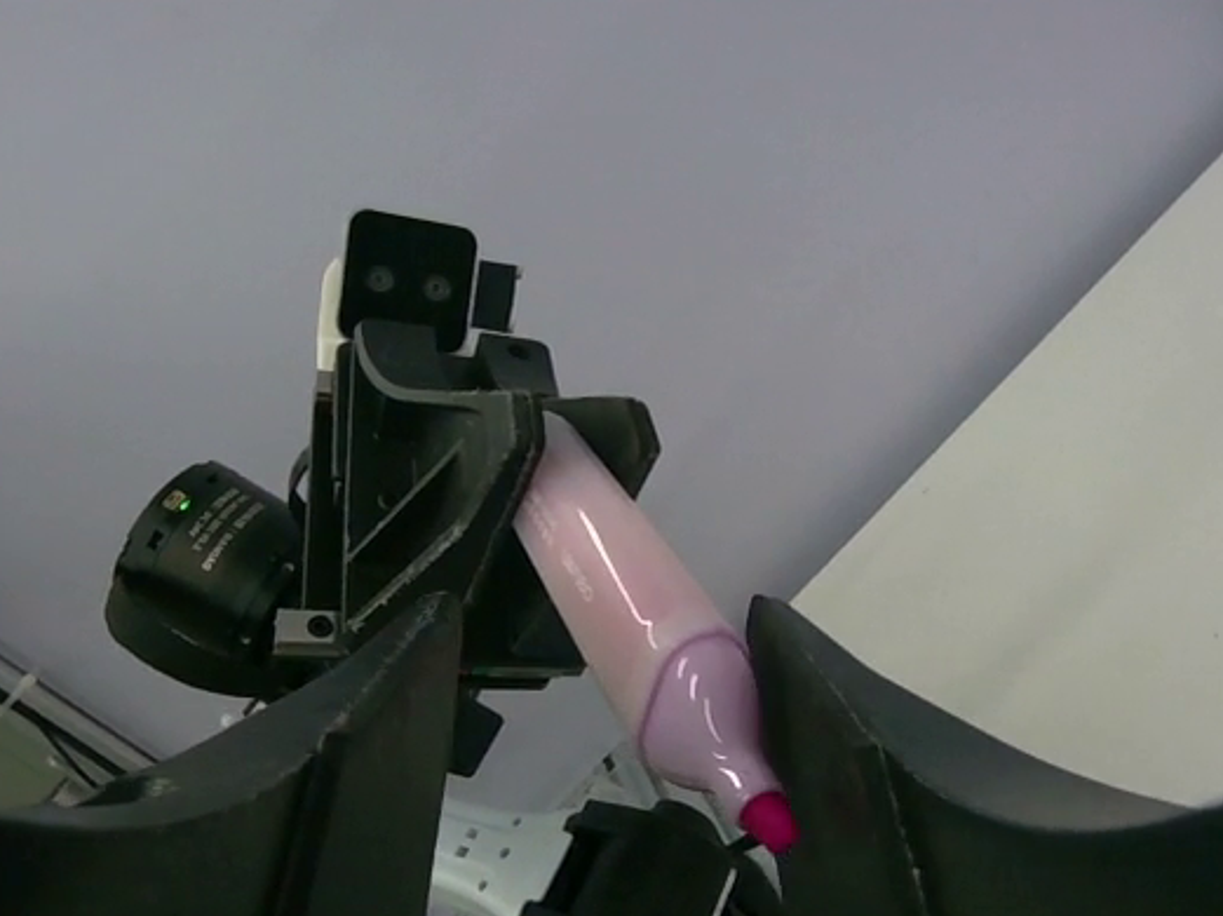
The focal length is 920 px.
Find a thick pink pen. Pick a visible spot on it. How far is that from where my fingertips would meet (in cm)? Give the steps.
Where the fingertips would meet: at (601, 620), depth ≈ 14.9 cm
Thick pink pen: at (667, 661), depth ≈ 12.0 cm
Forward = object depth - fingertip depth = 12.0 - 14.9 = -2.9 cm
Right of the fingertips ≈ 0.9 cm
Down from the fingertips ≈ 0.2 cm
Total distance = sqrt(forward^2 + right^2 + down^2) = sqrt((-2.9)^2 + 0.9^2 + 0.2^2) = 3.0 cm
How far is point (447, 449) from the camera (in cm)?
19.2
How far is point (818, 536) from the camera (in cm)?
76.0
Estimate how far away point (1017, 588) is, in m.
0.546
